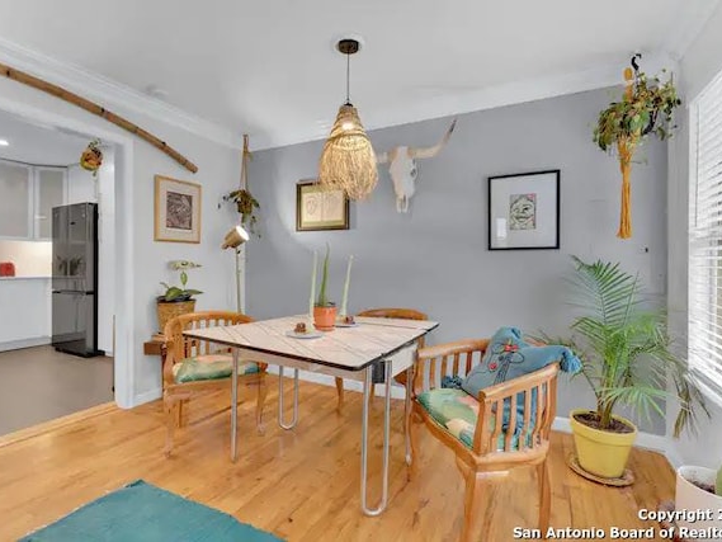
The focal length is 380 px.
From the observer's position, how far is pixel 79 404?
9.93 ft

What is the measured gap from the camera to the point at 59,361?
4.30 meters

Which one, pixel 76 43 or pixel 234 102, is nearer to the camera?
pixel 76 43

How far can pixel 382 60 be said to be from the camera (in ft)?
7.94

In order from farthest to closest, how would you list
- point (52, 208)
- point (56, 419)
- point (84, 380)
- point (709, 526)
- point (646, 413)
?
point (52, 208), point (84, 380), point (56, 419), point (646, 413), point (709, 526)

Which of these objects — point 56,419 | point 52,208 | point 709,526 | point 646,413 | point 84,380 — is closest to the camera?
point 709,526

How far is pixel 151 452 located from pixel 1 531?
74cm

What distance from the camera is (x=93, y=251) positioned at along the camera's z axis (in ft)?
14.5

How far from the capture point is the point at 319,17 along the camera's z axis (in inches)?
78.3

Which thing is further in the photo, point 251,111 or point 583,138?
point 251,111

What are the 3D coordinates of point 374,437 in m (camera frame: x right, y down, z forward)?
(0.09, 1.10, 2.55)

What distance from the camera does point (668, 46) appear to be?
2.23 meters

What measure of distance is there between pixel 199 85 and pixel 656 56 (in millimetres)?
2971

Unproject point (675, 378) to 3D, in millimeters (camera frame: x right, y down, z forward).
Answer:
(1686, 578, 2104)

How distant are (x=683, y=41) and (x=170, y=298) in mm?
3734

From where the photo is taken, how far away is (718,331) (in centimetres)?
190

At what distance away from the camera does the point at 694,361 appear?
2097 mm

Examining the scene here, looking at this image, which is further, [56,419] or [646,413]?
[56,419]

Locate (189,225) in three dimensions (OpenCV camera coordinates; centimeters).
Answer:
(-155, -41, 343)

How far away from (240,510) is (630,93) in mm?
2943

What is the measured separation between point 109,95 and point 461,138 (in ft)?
8.61

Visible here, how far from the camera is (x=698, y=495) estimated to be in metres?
1.41

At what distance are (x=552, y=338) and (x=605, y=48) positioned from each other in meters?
1.82
